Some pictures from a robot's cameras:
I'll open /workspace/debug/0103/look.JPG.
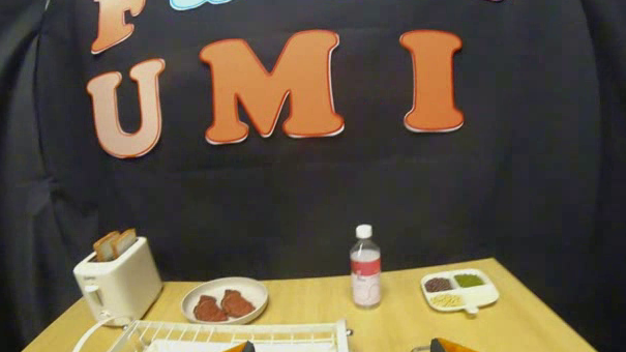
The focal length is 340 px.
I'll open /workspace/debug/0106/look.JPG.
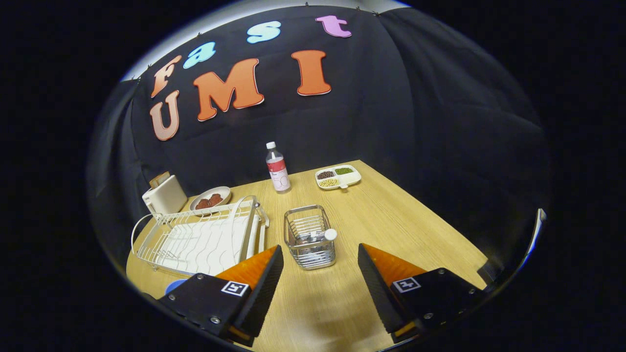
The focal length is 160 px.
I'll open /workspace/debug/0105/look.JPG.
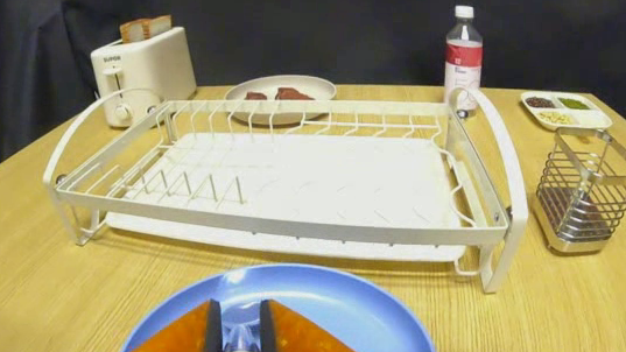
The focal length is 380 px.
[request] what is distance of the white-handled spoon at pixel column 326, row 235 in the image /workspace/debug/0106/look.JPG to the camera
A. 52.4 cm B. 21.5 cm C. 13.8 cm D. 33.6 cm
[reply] B
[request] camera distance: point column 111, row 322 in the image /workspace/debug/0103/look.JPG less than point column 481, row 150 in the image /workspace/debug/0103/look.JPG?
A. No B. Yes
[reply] B
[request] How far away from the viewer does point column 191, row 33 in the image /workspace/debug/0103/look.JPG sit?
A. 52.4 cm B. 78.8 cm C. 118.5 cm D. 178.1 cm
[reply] B
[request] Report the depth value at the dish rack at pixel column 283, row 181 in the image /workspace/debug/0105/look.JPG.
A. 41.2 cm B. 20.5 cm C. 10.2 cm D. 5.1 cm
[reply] A
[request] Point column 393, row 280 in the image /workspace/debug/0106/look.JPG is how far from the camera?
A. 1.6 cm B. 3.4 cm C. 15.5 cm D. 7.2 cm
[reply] D
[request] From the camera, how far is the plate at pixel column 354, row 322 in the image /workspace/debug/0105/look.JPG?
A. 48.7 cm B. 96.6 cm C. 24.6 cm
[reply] C
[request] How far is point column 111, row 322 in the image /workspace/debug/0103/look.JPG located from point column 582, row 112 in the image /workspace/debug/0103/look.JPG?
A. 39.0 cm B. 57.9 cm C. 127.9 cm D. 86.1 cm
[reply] C
